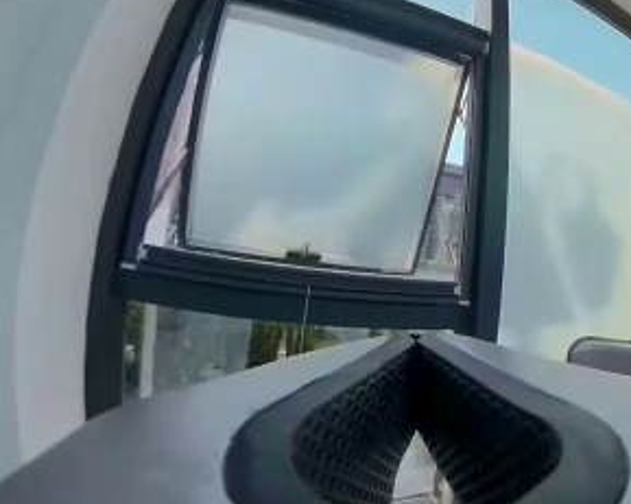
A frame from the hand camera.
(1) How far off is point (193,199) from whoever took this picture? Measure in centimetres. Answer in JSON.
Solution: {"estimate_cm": 105.5}
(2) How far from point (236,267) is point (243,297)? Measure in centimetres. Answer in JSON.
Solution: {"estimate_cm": 6.8}
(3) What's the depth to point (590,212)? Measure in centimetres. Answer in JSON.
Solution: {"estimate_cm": 95.5}
